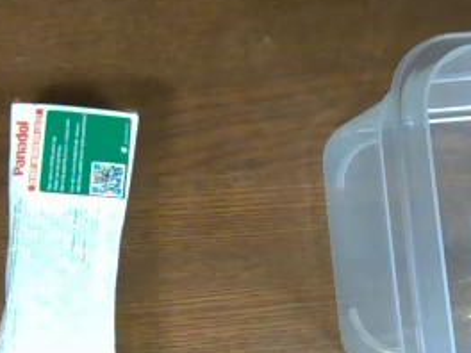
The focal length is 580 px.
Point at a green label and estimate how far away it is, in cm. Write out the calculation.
Pixel: (84, 138)
Endpoints: (44, 150), (129, 158)
Size in the image = sqrt((129 - 44)^2 + (158 - 150)^2) = 85 px
Physical size: about 3.4 cm
Depth = focal length * physical size / size in the image = 580 * 3.4 / 85 = 23.2 cm
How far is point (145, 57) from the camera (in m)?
0.27
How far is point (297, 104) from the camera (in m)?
0.27
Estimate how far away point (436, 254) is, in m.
0.17
